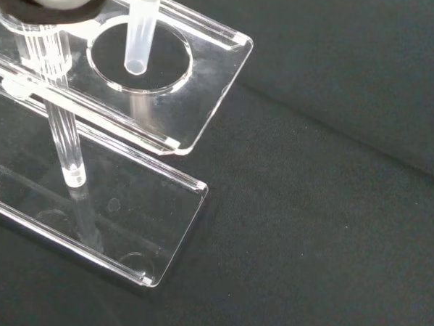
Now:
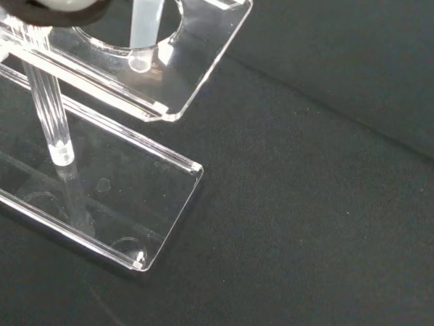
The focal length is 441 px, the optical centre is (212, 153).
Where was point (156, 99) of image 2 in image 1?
[168, 135]
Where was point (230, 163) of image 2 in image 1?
[233, 181]
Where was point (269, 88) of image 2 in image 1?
[269, 108]
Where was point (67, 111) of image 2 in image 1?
[79, 135]
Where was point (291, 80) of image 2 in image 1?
[290, 100]
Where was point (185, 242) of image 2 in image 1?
[192, 257]
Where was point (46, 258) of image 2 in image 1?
[60, 275]
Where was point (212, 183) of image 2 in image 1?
[216, 200]
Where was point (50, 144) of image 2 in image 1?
[63, 167]
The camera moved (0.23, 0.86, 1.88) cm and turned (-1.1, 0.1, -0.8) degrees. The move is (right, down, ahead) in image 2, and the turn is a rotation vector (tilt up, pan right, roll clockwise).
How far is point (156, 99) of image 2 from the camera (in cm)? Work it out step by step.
Match in image 1: (168, 135)
Lens distortion: small
Corrected for the turn = (168, 135) rotated by (1.1, -0.1, 0.8) degrees = (167, 126)
Shift in y = 126 - 99 = 27 px
Pixels from centre = 126 - 153 = -27 px
Depth = (focal length · move down - pixels from centre · move ahead) / shift = (441 · 0.86 - (-27) · 1.88) / 27 = (379.26 - (-50.76)) / 27 = 430.02 / 27 = 15.9 cm
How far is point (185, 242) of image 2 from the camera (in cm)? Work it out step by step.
Match in image 1: (192, 257)
Lens distortion: small
Corrected for the turn = (192, 257) rotated by (1.1, -0.1, 0.8) degrees = (190, 248)
Shift in y = 248 - 242 = 6 px, too small to triangulate
Estimated depth ≈ 33.2 cm
